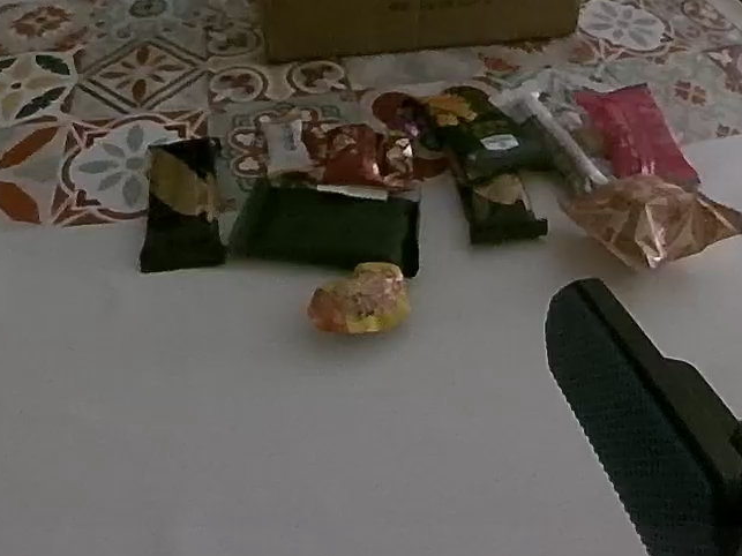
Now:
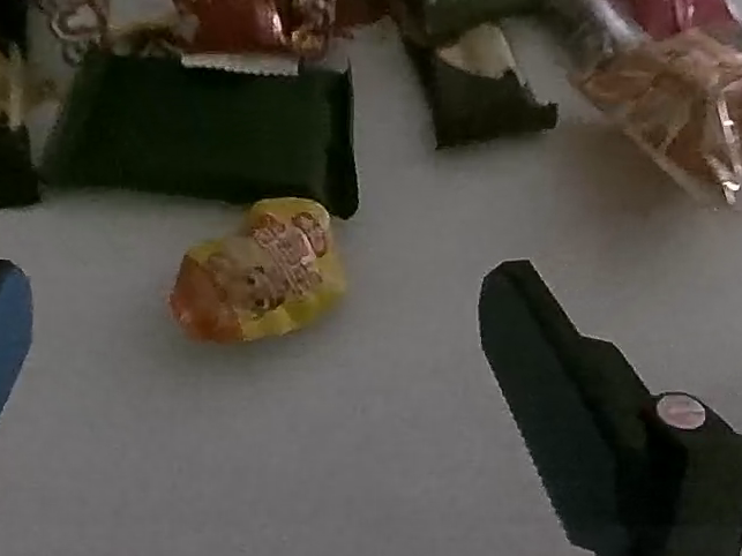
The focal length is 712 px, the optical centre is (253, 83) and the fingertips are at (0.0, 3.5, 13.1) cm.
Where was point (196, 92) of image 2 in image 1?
[325, 206]
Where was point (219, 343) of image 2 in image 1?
[335, 333]
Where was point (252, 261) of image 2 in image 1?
[356, 290]
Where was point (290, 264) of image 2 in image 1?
[378, 293]
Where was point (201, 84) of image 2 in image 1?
[328, 201]
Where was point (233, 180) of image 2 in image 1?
[345, 254]
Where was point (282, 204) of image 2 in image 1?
[374, 265]
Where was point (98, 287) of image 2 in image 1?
[259, 306]
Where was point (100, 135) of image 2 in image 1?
[265, 228]
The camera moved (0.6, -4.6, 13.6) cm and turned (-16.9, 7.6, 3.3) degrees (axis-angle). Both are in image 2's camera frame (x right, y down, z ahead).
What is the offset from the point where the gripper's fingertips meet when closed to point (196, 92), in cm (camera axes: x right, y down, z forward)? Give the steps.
Match in image 1: (325, 206)
Lens distortion: small
Without the rotation = (325, 206) rotated by (16.9, -7.6, -3.3) degrees = (230, -8)
Parallax in y = -8 - 92 = -100 px
Pixels from centre = -8 - 83 = -91 px
Depth = (focal length * move down - pixels from centre * move ahead) / parallax = (712 * (-4.6) - (-91) * 13.6) / (-100) = (-3275.2 - (-1237.6)) / (-100) = -2037.6 / (-100) = 20.4 cm
Right of the camera = (x - centre x) * depth / focal length = (196 - 253) * 20.4 / 712 = -1.6 cm
Down from the camera = (y - centre y) * depth / focal length = (92 - 83) * 20.4 / 712 = 0.3 cm
Offset = (right, down, depth) - fingertips = (-1.6, 0.3, 20.4) - (0.0, 3.5, 13.1) = (-1.6, -3.2, 7.3) cm
Between the fingers? no
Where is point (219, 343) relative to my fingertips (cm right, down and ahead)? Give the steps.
Match in image 1: (335, 333)
Lens distortion: small
Without the rotation = (335, 333) rotated by (16.9, -7.6, -3.3) degrees = (245, 110)
Parallax in y = 110 - 343 = -233 px
Pixels from centre = 110 - 83 = 27 px
Depth = (focal length * move down - pixels from centre * move ahead) / parallax = (712 * (-4.6) - 27 * 13.6) / (-233) = (-3275.2 - 367.2) / (-233) = -3642.4 / (-233) = 15.6 cm
Right of the camera ~ -0.8 cm
Down from the camera ~ 6.0 cm
Offset = (right, down, depth) - fingertips = (-0.8, 6.0, 15.6) - (0.0, 3.5, 13.1) = (-0.8, 2.5, 2.5) cm
Between the fingers? no
